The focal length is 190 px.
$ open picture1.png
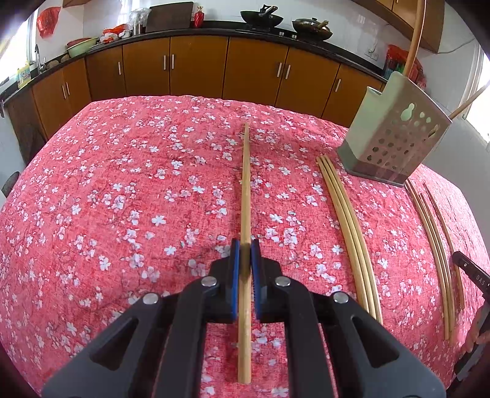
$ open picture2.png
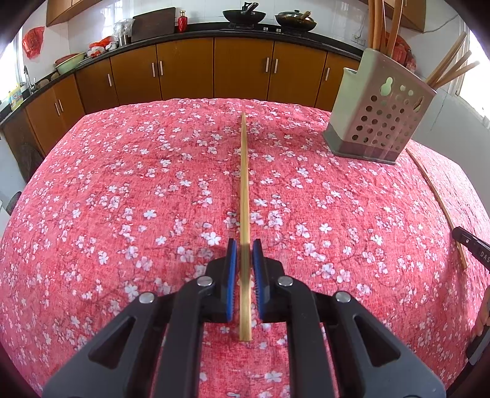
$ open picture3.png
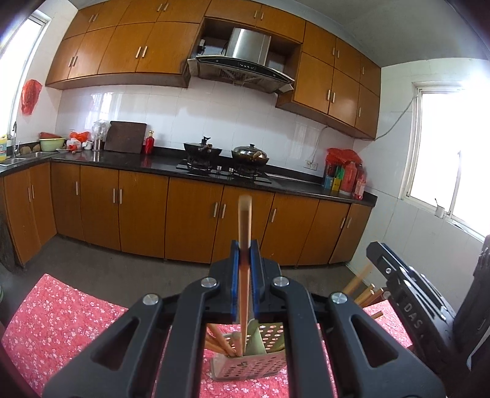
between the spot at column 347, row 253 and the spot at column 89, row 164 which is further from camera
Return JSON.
{"value": "spot at column 347, row 253"}
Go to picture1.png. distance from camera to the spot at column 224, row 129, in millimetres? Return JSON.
{"value_mm": 227}
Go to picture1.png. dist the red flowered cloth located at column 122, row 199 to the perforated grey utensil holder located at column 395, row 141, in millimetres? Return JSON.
{"value_mm": 300}
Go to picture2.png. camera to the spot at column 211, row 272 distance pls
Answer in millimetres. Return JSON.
{"value_mm": 87}
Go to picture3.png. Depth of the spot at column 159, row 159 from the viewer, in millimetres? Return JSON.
{"value_mm": 1458}
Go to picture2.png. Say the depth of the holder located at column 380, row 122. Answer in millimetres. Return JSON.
{"value_mm": 174}
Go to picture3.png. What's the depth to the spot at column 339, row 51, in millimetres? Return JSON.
{"value_mm": 1296}
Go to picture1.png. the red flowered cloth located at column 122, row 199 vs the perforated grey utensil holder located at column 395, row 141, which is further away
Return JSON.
{"value": "perforated grey utensil holder"}
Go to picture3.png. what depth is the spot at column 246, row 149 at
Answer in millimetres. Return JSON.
{"value_mm": 1494}
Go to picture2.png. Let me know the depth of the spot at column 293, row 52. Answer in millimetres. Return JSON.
{"value_mm": 935}
